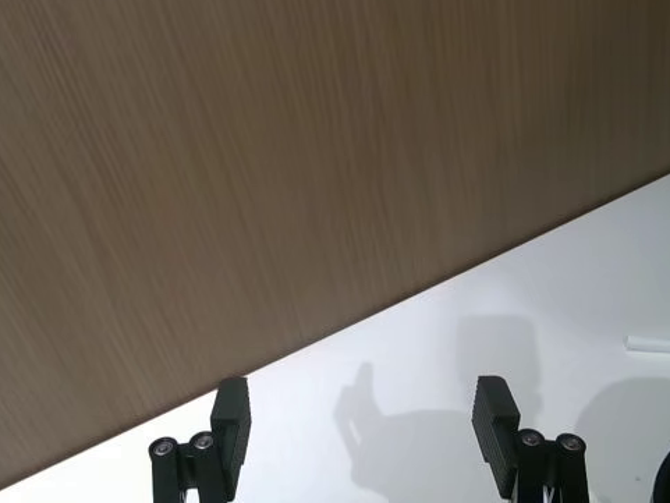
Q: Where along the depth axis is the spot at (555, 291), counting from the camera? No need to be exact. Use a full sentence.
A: The distance from the camera to the spot at (555, 291) is 41 cm.
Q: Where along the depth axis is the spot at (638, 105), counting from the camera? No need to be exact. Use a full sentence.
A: The distance from the camera to the spot at (638, 105) is 49 cm.
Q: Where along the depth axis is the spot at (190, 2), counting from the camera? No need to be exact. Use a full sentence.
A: The distance from the camera to the spot at (190, 2) is 32 cm.
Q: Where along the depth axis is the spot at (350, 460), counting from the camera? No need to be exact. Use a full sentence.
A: The distance from the camera to the spot at (350, 460) is 31 cm.
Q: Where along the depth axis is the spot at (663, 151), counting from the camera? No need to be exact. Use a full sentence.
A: The distance from the camera to the spot at (663, 151) is 53 cm.
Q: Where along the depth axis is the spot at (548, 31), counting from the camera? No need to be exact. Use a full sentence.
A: The distance from the camera to the spot at (548, 31) is 42 cm.
